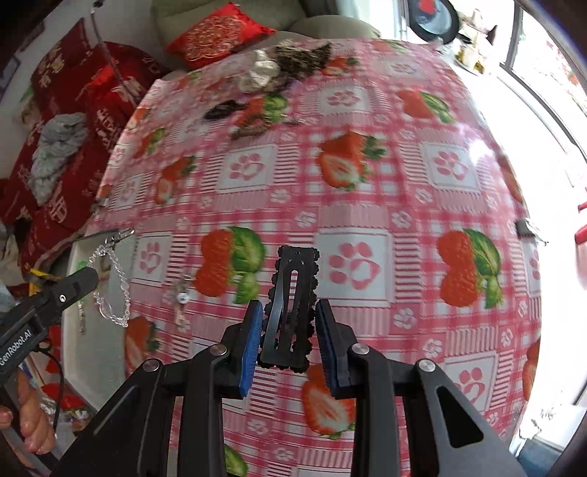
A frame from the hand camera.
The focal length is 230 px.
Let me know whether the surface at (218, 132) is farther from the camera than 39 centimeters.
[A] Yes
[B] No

[B] No

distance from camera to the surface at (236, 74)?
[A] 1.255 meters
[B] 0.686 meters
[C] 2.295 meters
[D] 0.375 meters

[D] 0.375 meters

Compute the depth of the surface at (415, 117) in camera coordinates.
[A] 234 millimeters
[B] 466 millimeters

[A] 234 millimeters

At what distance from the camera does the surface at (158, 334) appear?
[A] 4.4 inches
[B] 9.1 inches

[B] 9.1 inches

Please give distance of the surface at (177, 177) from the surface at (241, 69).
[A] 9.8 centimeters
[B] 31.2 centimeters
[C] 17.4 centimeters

[B] 31.2 centimeters

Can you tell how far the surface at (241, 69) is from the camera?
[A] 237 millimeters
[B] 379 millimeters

[B] 379 millimeters

